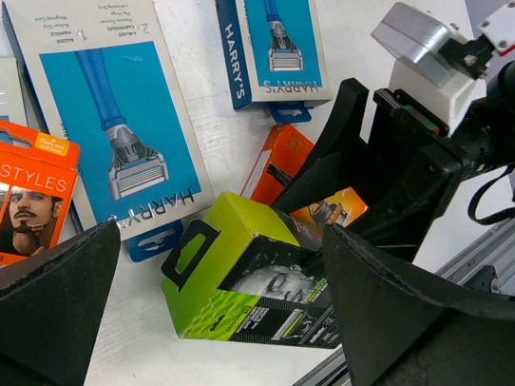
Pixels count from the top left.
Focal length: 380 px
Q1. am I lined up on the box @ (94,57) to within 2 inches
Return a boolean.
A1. False

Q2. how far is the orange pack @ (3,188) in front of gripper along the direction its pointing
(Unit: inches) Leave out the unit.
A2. 2.2

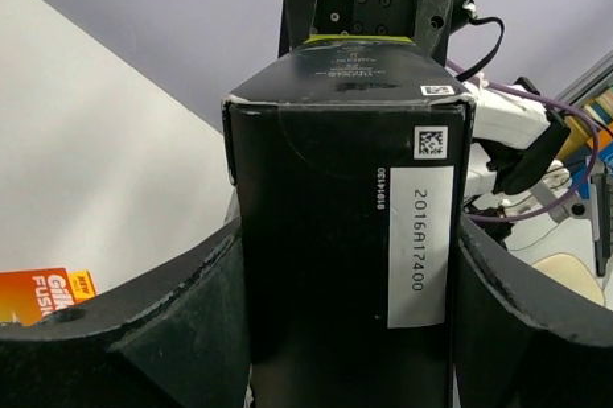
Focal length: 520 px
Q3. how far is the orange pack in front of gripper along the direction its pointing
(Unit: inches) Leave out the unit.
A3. 3.2

